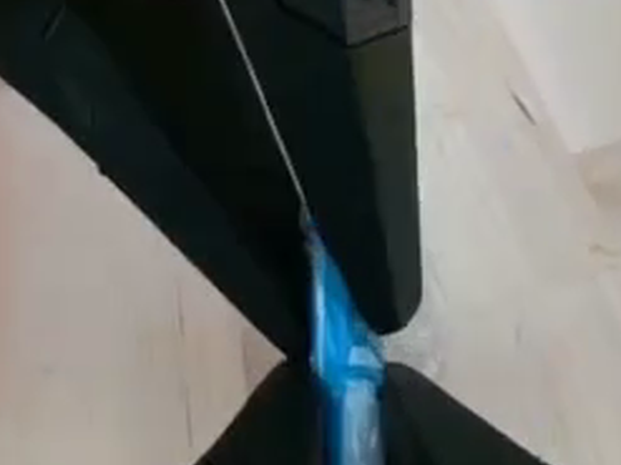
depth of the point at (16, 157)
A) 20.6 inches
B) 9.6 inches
B) 9.6 inches
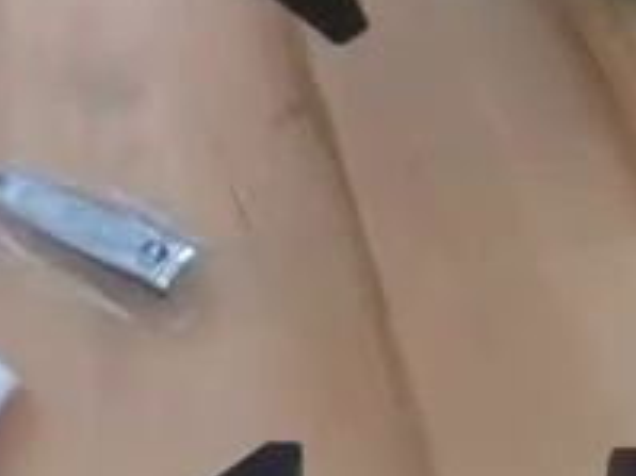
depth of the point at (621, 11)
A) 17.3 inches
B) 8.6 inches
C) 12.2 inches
C) 12.2 inches
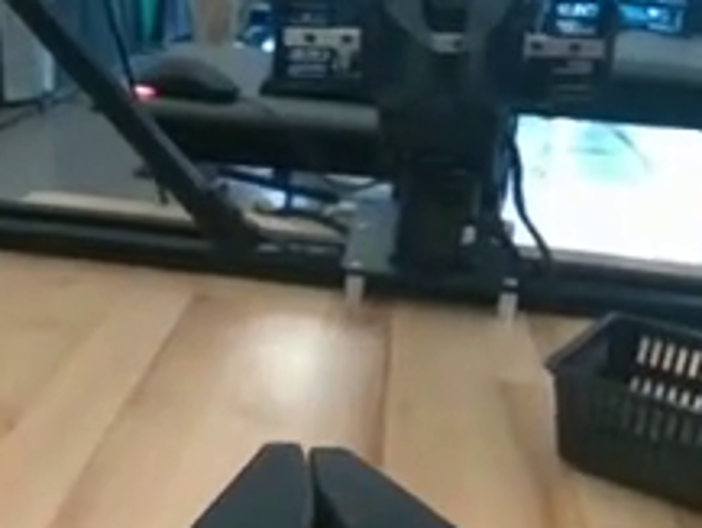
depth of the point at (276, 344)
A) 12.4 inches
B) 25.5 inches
B) 25.5 inches
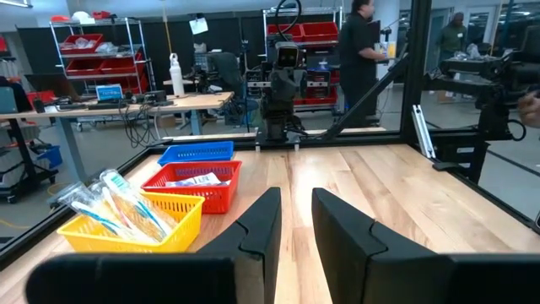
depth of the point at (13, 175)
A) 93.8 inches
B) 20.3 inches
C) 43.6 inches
A) 93.8 inches
